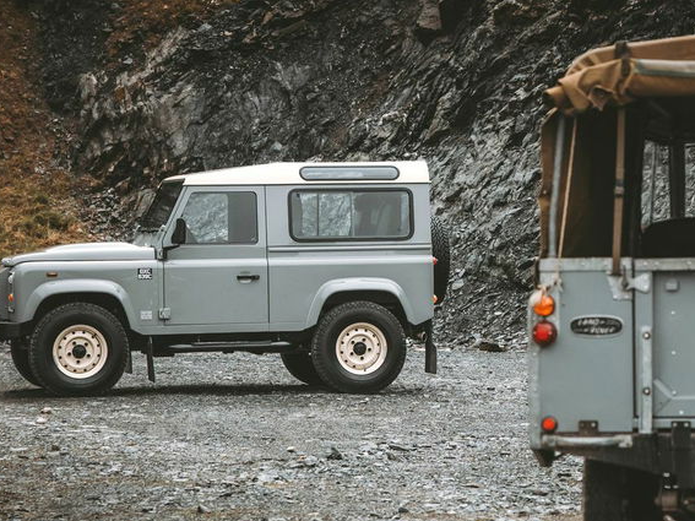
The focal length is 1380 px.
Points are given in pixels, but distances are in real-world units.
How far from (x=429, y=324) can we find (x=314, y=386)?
5.86 ft

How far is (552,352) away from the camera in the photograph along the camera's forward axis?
5.92m

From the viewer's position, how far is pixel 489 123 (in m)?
27.2

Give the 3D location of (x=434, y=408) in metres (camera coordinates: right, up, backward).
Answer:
(0.93, -1.59, -14.80)

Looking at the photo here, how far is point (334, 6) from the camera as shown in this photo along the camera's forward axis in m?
33.6

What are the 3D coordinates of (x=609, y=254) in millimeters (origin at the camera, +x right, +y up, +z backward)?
(1263, 30, -6579)

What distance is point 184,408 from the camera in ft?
49.2

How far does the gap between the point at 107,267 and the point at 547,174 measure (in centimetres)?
1068

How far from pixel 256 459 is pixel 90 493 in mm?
1868

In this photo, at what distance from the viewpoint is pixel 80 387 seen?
53.2 feet

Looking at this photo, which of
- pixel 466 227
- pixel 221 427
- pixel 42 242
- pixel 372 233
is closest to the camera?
pixel 221 427

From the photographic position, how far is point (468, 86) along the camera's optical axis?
92.8ft

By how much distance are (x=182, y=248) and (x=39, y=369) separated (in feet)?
6.84

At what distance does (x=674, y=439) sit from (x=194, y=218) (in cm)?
1129

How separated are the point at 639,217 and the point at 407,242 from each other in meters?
10.1

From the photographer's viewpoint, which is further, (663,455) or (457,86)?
(457,86)

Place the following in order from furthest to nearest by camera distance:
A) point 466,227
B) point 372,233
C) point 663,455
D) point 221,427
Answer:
point 466,227
point 372,233
point 221,427
point 663,455

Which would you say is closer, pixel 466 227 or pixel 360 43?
pixel 466 227

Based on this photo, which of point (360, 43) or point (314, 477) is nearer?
point (314, 477)

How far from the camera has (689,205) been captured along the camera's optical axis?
860 cm

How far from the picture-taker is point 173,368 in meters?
20.2

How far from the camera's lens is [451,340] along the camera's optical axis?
2369cm

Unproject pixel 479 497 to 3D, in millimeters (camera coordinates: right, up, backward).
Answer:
(889, -1593, -9260)
